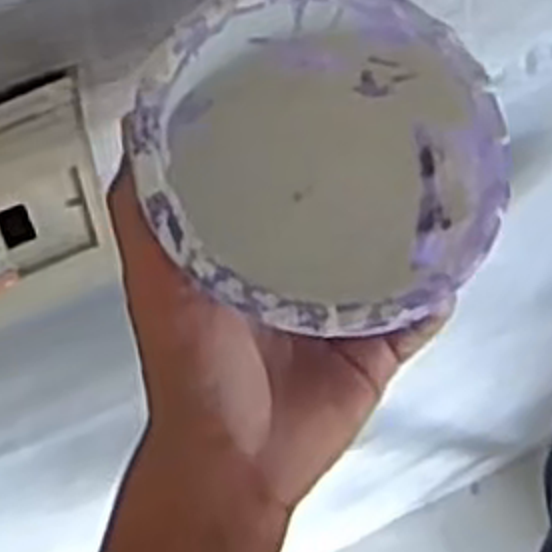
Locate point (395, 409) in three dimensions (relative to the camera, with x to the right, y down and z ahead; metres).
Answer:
(0.141, 0.157, 1.627)

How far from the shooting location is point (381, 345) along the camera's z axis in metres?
0.51

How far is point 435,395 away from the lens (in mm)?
1627

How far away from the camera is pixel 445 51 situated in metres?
0.49

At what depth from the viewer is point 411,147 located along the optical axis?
1.697 feet

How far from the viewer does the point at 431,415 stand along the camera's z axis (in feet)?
5.42

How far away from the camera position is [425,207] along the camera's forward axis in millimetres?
511

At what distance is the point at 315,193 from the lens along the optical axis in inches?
20.26

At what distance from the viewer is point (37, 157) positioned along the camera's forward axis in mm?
559

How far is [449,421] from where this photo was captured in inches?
65.01

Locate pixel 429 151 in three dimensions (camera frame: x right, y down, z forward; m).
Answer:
(0.058, -0.047, 0.512)

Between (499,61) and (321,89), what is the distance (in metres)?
0.22

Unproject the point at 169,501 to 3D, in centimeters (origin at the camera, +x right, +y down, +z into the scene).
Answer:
(-3.6, 7.6, 47.1)
